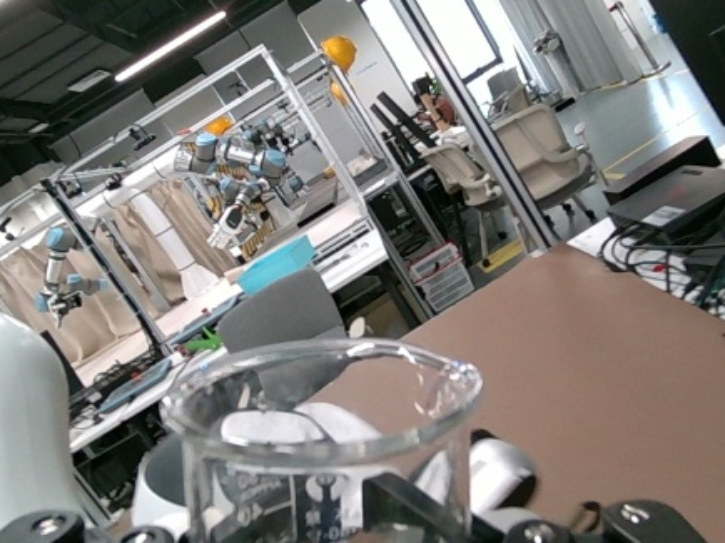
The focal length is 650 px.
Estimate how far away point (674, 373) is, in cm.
77.3
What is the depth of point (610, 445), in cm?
72.3
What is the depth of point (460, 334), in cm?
125.4
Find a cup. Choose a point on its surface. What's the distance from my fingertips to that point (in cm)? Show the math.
Where the fingertips would meet: pixel (357, 470), depth ≈ 16.4 cm
Cup: pixel (326, 448), depth ≈ 9.2 cm
Ahead = object depth − fingertip depth = 9.2 − 16.4 = -7.2 cm
Right of the fingertips ≈ 0.0 cm
Down from the fingertips ≈ -2.9 cm
Distance = √(ahead² + right² + down²) = √((-7.2)² + 0.0² + (-2.9)²) = 7.8 cm
